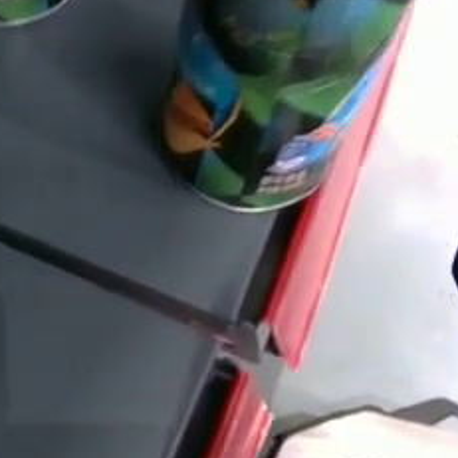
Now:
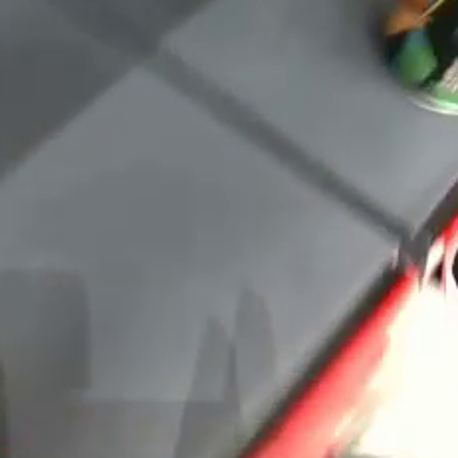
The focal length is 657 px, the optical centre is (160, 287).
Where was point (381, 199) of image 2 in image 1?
[194, 300]
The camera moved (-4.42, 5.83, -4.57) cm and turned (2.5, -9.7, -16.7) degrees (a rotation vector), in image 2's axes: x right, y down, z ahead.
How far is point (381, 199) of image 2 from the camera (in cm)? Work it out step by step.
Same point in image 1: (194, 300)
Lens distortion: small
Corrected for the turn = (194, 300) rotated by (-2.5, 9.7, 16.7) degrees = (297, 355)
Shift in y = 355 − 199 = 156 px
Pixels from centre = 355 − 287 = 68 px
Depth = (focal length × move down − pixels from centre × move ahead) / shift = (657 × 5.83 − 68 × (-4.57)) / 156 = (3830.31 − (-310.76)) / 156 = 4141.07 / 156 = 26.5 cm
